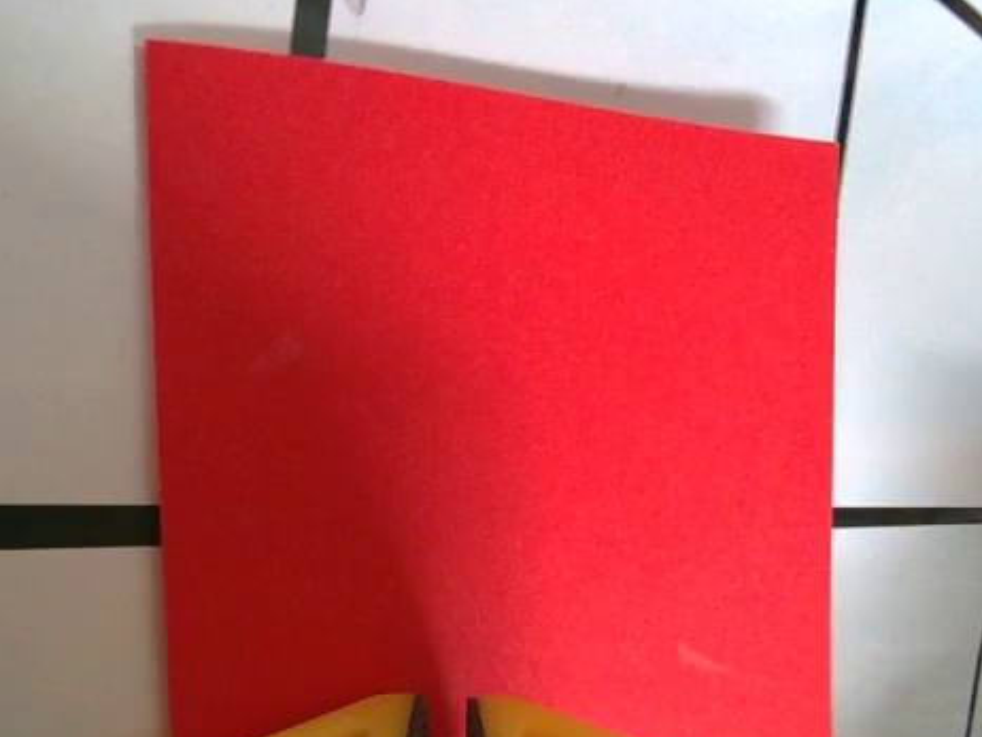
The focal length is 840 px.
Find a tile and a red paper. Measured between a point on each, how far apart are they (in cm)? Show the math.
Tile: at (953, 156), depth ≈ 16.7 cm
Red paper: at (494, 347), depth ≈ 9.9 cm
Offset across the image ≈ 10.7 cm
Depth offset = 16.7 - 9.9 = 6.8 cm
Distance = √(offset across the image² + depth offset²) = √(10.7² + 6.8²) = 12.7 cm
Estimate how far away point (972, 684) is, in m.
0.21
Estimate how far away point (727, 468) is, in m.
0.12
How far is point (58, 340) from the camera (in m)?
0.07
